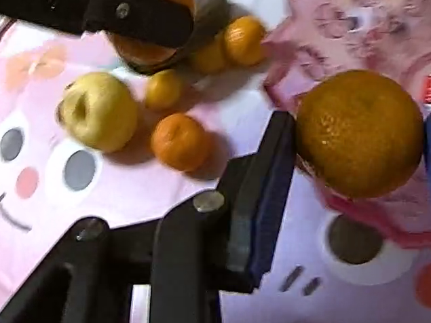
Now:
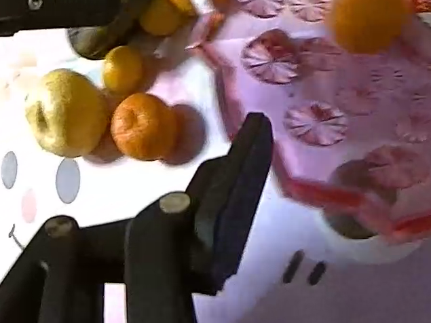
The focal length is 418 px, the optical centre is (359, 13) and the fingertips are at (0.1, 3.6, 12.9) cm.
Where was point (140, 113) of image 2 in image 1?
[185, 130]
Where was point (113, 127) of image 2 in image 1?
[155, 135]
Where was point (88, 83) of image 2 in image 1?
[127, 91]
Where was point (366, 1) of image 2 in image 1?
[388, 87]
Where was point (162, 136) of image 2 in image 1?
[196, 154]
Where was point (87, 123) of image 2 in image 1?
[123, 125]
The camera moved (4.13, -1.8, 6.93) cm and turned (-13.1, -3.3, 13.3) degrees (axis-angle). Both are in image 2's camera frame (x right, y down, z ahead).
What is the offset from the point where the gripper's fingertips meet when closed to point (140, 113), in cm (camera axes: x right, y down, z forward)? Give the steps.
In image 1: (185, 130)
Lens distortion: too large to triangulate
Depth by eye ≈ 22.9 cm
Right of the camera ≈ -13.7 cm
Down from the camera ≈ 6.2 cm
Offset = (right, down, depth) − fingertips = (-13.7, 6.2, 22.9) − (0.1, 3.6, 12.9) = (-13.8, 2.6, 10.0) cm
Between the fingers? no
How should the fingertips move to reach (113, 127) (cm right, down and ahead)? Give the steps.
In image 1: (155, 135)
Lens distortion: too large to triangulate
Depth by eye ≈ 22.8 cm
Right of the camera ≈ -15.9 cm
Down from the camera ≈ 7.3 cm
Offset = (right, down, depth) − fingertips = (-15.9, 7.3, 22.8) − (0.1, 3.6, 12.9) = (-16.0, 3.7, 9.9) cm
Between the fingers? no
